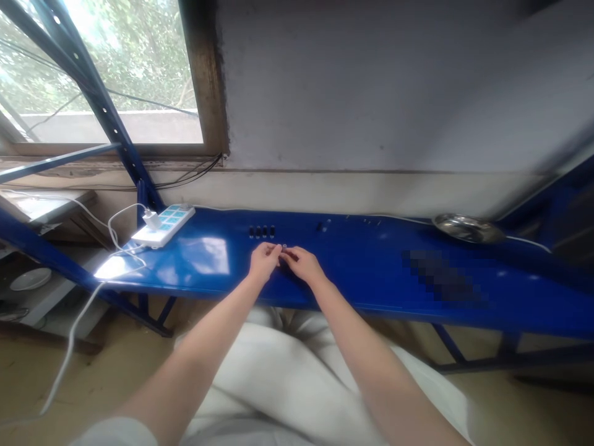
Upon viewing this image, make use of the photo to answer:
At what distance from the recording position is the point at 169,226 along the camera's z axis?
1.631 ft

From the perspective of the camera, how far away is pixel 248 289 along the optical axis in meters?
0.338

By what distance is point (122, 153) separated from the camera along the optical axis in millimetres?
452

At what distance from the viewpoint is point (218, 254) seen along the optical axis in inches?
64.23

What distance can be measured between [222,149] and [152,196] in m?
0.330

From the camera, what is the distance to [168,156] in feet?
1.759

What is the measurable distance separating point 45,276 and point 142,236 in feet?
1.659

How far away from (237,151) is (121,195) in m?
0.496

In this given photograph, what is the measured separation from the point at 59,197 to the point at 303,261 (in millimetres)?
859

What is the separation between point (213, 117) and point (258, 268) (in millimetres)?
506

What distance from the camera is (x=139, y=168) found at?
0.506 meters

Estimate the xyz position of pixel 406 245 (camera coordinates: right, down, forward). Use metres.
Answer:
(0.295, 0.088, 0.658)

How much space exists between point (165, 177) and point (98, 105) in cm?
26.4

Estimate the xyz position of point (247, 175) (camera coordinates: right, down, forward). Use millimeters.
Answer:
(-154, -195, 586)

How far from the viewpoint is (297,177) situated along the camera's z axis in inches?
24.42

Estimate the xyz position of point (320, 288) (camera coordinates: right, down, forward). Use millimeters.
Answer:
(39, 165, 391)

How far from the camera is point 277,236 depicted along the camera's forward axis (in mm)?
636

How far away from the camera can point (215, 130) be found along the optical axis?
0.491 metres
